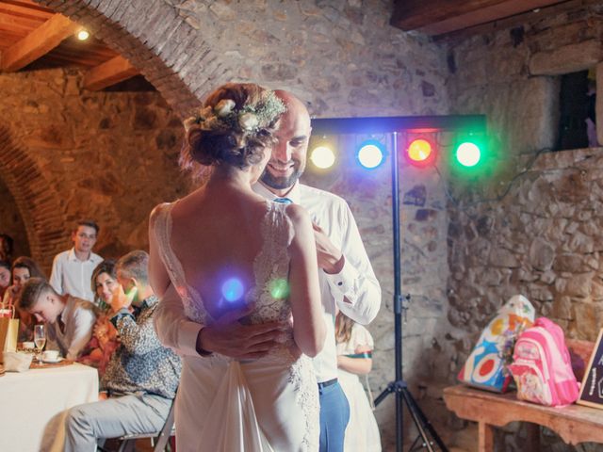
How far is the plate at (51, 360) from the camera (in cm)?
384.6
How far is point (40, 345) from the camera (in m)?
3.781
